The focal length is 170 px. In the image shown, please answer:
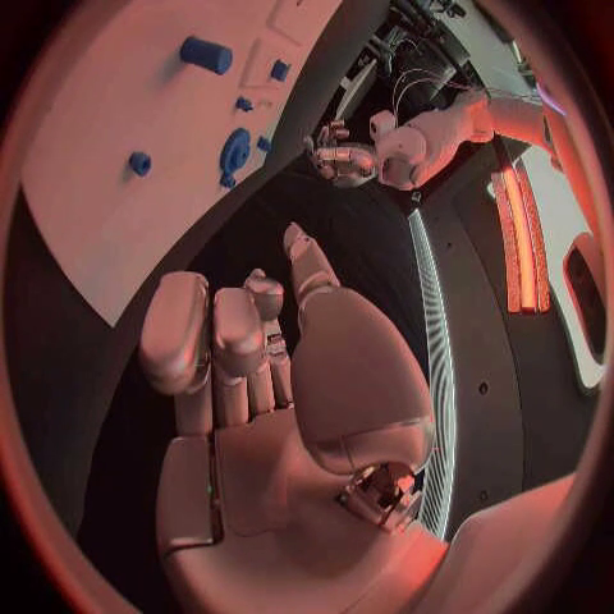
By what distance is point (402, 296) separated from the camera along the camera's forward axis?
4.344 feet

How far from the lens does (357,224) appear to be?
1.360m

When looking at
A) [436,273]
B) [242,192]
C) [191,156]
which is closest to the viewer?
[191,156]

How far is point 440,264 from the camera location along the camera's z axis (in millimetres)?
1514

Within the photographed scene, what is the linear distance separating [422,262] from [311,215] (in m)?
1.521

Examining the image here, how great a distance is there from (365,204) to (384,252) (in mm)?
512

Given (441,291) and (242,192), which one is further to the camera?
(441,291)

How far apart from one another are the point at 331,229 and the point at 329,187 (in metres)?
0.422

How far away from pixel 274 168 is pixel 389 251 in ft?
4.558

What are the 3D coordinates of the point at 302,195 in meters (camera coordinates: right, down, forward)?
(-0.004, -0.635, 1.134)

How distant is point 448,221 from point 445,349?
1.377 m

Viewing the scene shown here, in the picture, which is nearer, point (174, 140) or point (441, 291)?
point (174, 140)

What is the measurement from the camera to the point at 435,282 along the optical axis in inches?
58.02

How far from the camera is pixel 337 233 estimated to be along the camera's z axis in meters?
1.163

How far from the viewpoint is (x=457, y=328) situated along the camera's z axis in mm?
1098

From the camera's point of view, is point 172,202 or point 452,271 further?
point 452,271

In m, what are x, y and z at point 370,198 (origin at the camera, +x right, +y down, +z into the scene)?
(0.779, -0.993, 1.758)

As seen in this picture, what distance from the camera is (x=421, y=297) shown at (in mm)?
1537

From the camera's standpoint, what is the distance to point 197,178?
170 mm

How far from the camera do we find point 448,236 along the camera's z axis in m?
1.528

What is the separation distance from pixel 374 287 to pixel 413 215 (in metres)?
2.014

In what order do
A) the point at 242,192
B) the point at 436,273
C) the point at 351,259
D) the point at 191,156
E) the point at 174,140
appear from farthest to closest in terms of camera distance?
1. the point at 436,273
2. the point at 351,259
3. the point at 242,192
4. the point at 191,156
5. the point at 174,140

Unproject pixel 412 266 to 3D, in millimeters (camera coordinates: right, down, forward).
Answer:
(1232, -353, 1686)
